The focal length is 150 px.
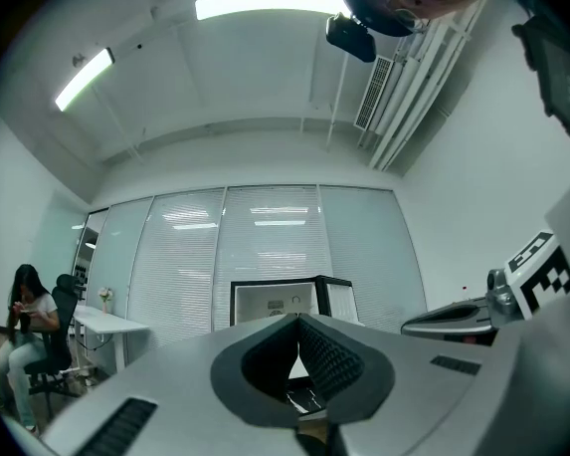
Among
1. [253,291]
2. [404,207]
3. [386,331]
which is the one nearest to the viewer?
[253,291]

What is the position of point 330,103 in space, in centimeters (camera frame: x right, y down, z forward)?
(58.5, -171.0, 167.0)

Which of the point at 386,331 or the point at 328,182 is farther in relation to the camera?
the point at 328,182

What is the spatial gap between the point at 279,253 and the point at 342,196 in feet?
3.297

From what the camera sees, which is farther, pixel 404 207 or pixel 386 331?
pixel 404 207

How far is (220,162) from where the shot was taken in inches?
76.18

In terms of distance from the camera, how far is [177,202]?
1.662 meters

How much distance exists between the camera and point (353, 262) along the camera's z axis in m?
1.356

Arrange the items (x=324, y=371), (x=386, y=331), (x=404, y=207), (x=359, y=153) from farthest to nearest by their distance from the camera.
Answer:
(x=359, y=153)
(x=404, y=207)
(x=386, y=331)
(x=324, y=371)

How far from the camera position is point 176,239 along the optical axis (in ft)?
4.762

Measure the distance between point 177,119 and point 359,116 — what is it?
2.510 metres

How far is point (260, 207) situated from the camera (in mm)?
1623

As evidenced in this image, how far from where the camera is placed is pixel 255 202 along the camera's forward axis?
165.3 cm

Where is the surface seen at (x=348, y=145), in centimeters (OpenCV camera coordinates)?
(98.3, -131.8, 210.9)

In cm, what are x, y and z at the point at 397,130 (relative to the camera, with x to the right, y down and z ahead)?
(135.0, -122.9, 139.6)

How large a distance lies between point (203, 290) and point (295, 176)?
62.81 inches

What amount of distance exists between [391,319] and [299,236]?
124.0 centimetres

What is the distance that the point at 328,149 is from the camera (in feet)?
6.703

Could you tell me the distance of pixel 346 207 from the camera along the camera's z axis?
1627mm

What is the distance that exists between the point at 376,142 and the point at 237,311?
8.551ft

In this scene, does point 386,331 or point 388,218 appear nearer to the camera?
point 386,331

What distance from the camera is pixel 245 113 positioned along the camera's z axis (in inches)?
71.73

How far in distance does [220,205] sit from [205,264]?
2.186ft
